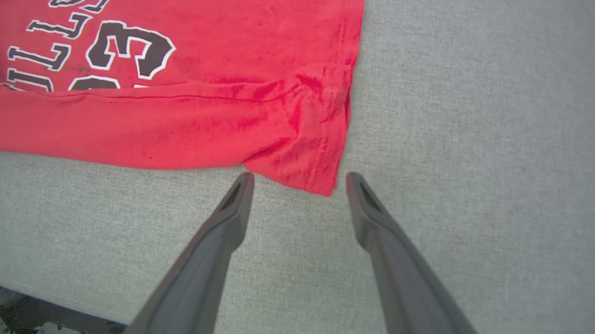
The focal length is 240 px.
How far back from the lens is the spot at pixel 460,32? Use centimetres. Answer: I'd estimate 19.1 centimetres.
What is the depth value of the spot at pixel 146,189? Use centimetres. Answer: Roughly 17.2 centimetres from the viewpoint.
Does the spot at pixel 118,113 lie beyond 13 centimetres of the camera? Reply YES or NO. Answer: YES
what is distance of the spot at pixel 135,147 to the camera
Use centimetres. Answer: 17.0 centimetres from the camera.
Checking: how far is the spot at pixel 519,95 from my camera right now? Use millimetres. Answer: 181 millimetres from the camera.
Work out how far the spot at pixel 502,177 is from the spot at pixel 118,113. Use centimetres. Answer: Roughly 29.1 centimetres in a straight line.
